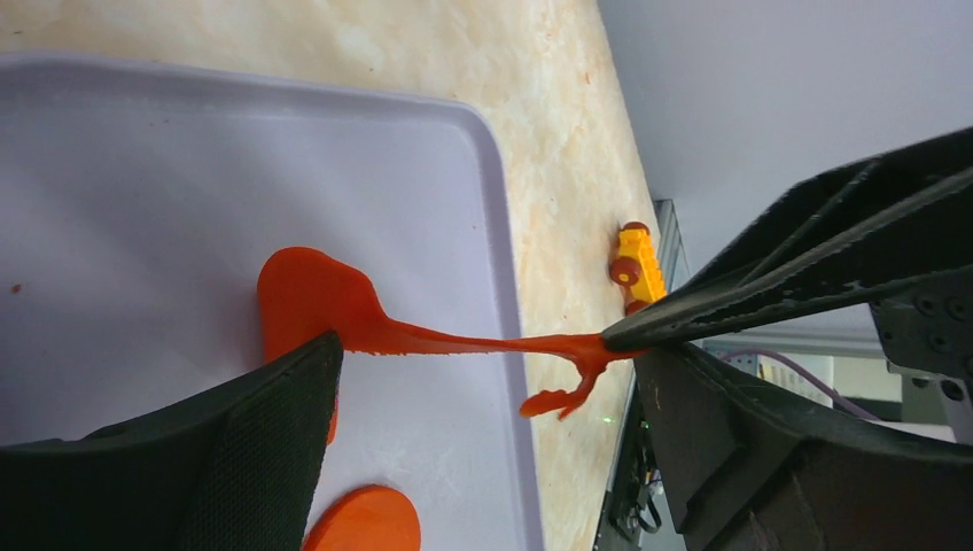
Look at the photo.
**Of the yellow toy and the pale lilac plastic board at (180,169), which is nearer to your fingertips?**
The pale lilac plastic board

